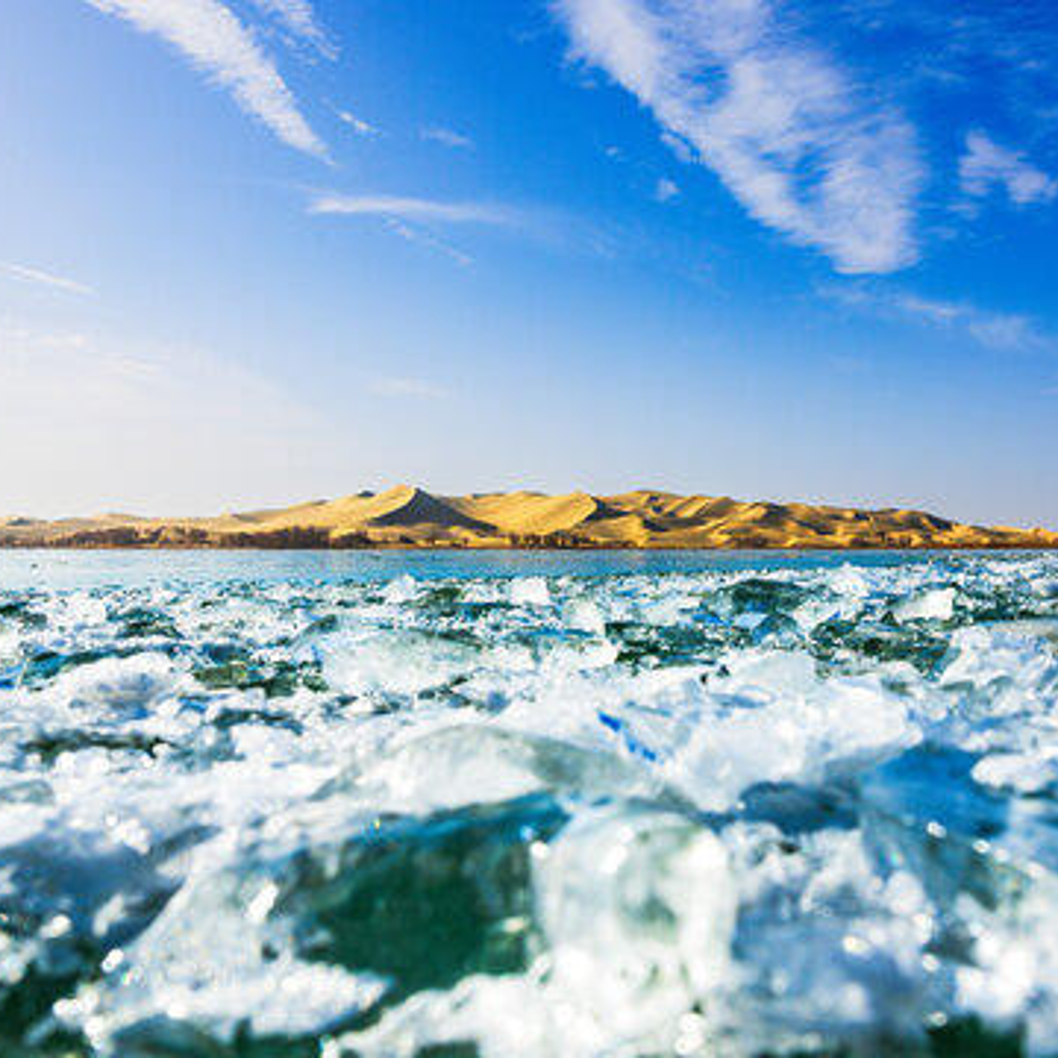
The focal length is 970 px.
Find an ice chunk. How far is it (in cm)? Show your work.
Pixel: (489, 771)
Edges: (327, 789), (648, 771)
Size in the image = √((648 - 327)² + (789 - 771)²) = 322 px
Physical size ≈ 16.9 cm
Depth = focal length × physical size / size in the image = 970 × 16.9 / 322 = 50.9 cm
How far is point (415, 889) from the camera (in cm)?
44.1
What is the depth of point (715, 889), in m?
0.399
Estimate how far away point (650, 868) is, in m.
0.401
